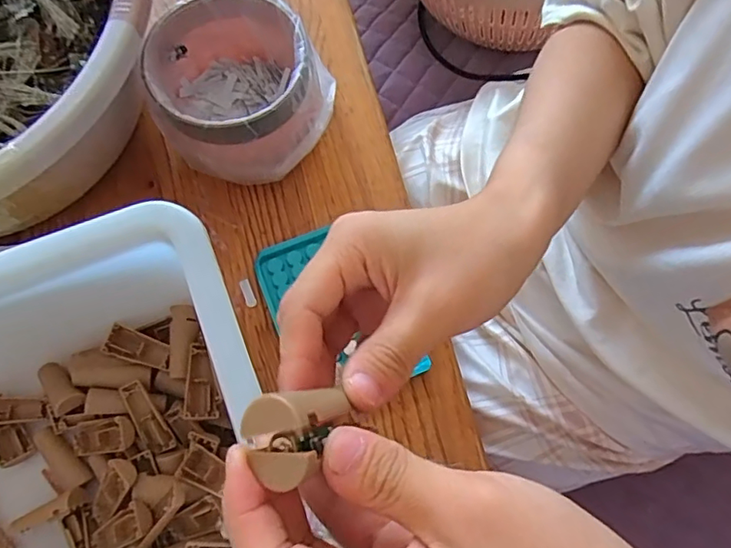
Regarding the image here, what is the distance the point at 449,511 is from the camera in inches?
5.79

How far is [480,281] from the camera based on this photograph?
19.6cm

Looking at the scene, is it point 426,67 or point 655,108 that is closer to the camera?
point 655,108

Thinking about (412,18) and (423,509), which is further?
(412,18)

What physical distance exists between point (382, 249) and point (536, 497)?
9.6 centimetres

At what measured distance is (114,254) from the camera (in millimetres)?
310

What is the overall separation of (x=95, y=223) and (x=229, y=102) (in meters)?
0.199

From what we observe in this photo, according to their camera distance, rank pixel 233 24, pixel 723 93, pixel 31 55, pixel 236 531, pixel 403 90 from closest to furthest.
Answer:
1. pixel 236 531
2. pixel 723 93
3. pixel 31 55
4. pixel 233 24
5. pixel 403 90

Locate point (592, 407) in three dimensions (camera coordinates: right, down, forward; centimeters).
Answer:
(16.5, 9.7, 39.7)

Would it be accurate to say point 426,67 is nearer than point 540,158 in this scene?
No

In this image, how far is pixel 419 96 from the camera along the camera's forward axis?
1.908 ft

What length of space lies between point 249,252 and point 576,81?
25.9cm

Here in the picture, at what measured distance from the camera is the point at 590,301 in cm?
35.4

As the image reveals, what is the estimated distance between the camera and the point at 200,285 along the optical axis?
0.304 m

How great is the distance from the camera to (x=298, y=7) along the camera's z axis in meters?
0.504

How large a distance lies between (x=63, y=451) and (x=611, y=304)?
377mm

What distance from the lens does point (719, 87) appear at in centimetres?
23.5

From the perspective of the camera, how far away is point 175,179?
44.6 cm

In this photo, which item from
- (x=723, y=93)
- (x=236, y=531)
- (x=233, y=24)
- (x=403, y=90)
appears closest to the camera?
(x=236, y=531)

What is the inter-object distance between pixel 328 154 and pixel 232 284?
0.438 feet

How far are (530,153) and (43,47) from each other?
325 mm

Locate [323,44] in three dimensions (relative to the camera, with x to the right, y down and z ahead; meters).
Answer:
(-0.038, -0.206, 0.491)

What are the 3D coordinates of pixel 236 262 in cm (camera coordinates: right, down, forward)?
(-10.1, -0.9, 42.5)
